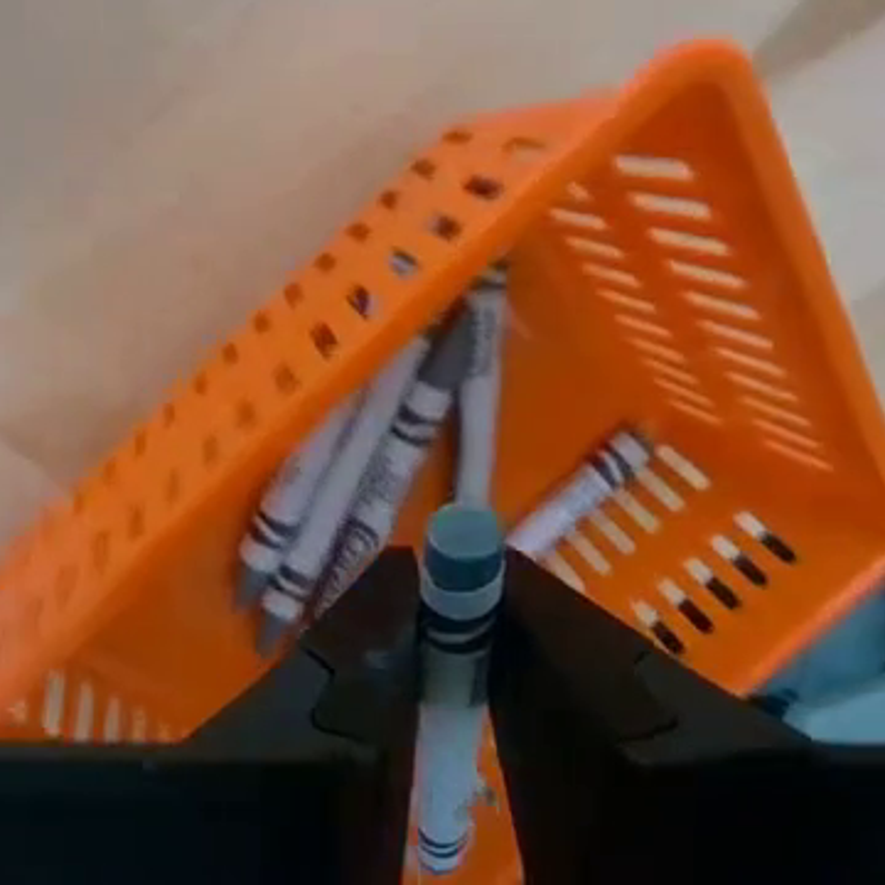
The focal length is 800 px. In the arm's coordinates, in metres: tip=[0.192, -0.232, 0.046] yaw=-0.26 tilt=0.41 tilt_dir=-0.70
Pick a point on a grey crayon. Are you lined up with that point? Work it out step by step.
Grey crayon: pixel (431, 397)
Going straight down, the gripper lands at: (343, 431)
Gap right in the image ≈ 0.016 m
Gap up in the image ≈ 0.004 m
Image right, in the arm's axes = (cos(yaw), sin(yaw)) = (cos(-0.26), sin(-0.26)) = (0.966, -0.257)
Image up, in the arm's axes = (-sin(yaw), cos(yaw)) = (0.257, 0.966)
Move = gap right × image right + gap up × image up = 0.016 × (0.966, -0.257) + 0.004 × (0.257, 0.966) = (0.016, 0.000) m
New position = tip + move = (0.192, -0.232) + (0.016, 0.000) = (0.208, -0.232) m
Length of the move = √(0.016² + 0.000²) = 0.016 m
Lined up (within 0.02 m)? 0.016 < 0.02, so yes
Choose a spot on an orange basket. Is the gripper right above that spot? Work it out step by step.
Orange basket: pixel (682, 340)
Going straight down, the gripper lands at: (343, 431)
Gap right in the image ≈ 0.058 m
Gap up in the image ≈ 0.016 m
Image right, in the arm's axes = (cos(yaw), sin(yaw)) = (cos(-0.26), sin(-0.26)) = (0.966, -0.257)
Image up, in the arm's axes = (-sin(yaw), cos(yaw)) = (0.257, 0.966)
Move = gap right × image right + gap up × image up = 0.058 × (0.966, -0.257) + 0.016 × (0.257, 0.966) = (0.060, 0.001) m
New position = tip + move = (0.192, -0.232) + (0.060, 0.001) = (0.252, -0.231) m
Length of the move = √(0.060² + 0.001²) = 0.060 m
Lined up (within 0.02 m)? 0.060 ≥ 0.02, so no
